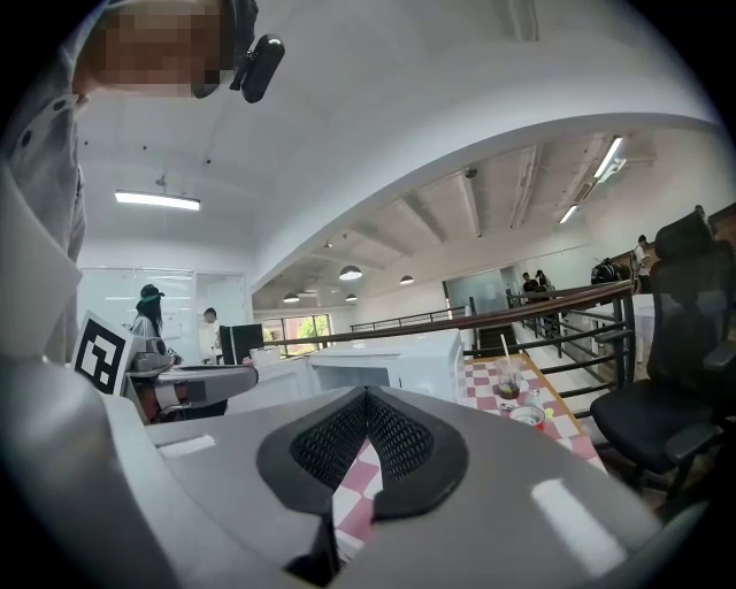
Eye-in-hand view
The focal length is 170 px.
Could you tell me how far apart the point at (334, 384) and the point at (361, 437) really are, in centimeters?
55.4 cm
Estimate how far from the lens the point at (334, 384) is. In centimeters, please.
58.6 cm
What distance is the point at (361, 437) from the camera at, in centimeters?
9.5 cm
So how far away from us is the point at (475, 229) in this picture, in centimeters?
462.7 cm
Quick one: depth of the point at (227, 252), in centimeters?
289.2 cm
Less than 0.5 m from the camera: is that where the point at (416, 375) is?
Yes
